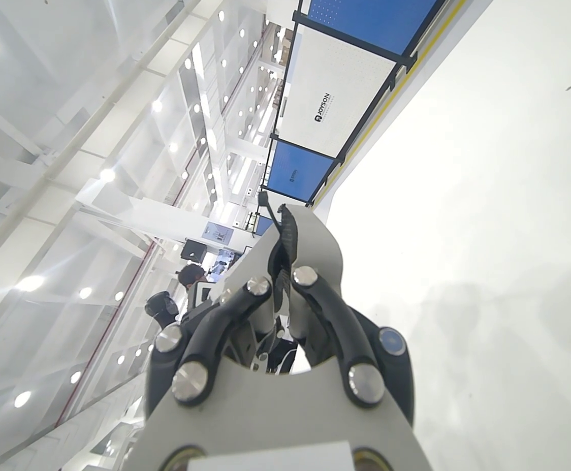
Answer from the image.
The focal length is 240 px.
Operator: Compute the depth of pixel column 202, row 38 in camera coordinates. Reply in plain English.
Robot: Close to 20.7 ft.
Operator: I'd like the distance from the camera to pixel column 313, row 54. Reply in plain English.
Robot: It's 6.8 ft away.
Operator: Could you figure out which of pixel column 89, row 463 and pixel column 461, row 162 is farther away? Reply in plain English.
Robot: Pixel column 89, row 463 is further away.
Operator: How far away does pixel column 269, row 76 sit from the point where this was shot? Reply in plain English.
Robot: 26.4 ft or so.
Operator: Depth to pixel column 143, row 86, please. Reply in plain English.
Robot: The camera is 18.2 ft from pixel column 143, row 86.
Operator: Distance from camera to pixel column 523, row 4: does it exceed 0.5 ft?
Robot: yes
Operator: how far away is pixel column 89, row 463 from pixel column 461, row 162
Reply in plain English.
Robot: It's about 32.1 ft.
